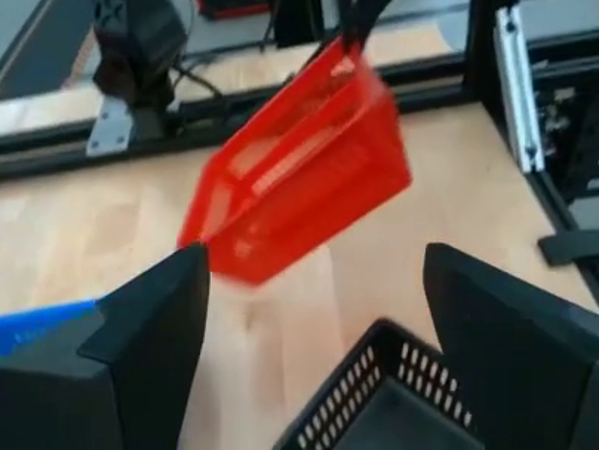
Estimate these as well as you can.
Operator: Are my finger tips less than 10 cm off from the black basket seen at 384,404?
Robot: No.
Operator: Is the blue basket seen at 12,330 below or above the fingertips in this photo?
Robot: Below.
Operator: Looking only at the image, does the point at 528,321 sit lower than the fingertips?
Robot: Yes.
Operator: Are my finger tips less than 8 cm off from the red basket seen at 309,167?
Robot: No.
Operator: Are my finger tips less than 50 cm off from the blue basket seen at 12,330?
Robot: Yes.
